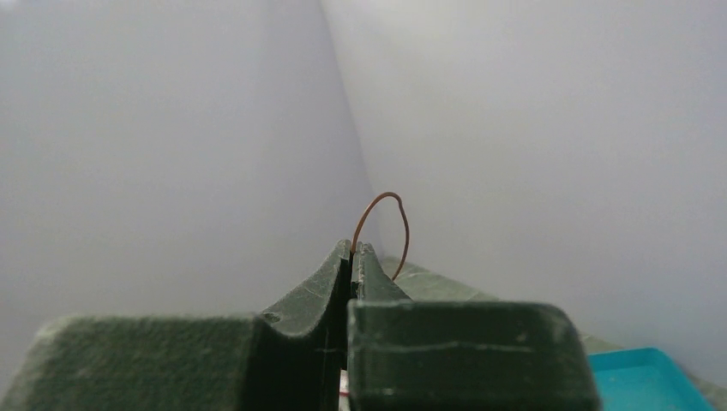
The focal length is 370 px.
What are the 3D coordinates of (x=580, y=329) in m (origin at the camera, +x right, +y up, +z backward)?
(0.480, -0.286, -0.841)

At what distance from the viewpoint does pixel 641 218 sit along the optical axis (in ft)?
2.129

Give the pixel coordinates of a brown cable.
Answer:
(388, 193)

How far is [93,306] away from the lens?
0.726 meters

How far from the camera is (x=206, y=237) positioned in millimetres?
855

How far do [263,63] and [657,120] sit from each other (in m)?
0.789

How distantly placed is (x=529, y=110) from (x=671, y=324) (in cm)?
48.4

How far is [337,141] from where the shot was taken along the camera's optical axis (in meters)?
1.069

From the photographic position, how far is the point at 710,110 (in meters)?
0.519

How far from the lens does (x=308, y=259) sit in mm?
1069

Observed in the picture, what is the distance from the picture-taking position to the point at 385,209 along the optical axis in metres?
1.189

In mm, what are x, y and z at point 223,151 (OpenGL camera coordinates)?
(-336, 119, -849)

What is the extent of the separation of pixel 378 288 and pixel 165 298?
2.870 ft

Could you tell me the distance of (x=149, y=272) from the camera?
2.577 feet

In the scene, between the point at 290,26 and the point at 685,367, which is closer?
the point at 685,367

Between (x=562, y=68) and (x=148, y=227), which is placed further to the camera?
(x=148, y=227)

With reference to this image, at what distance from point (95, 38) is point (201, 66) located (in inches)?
7.22

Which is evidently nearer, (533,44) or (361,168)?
(533,44)
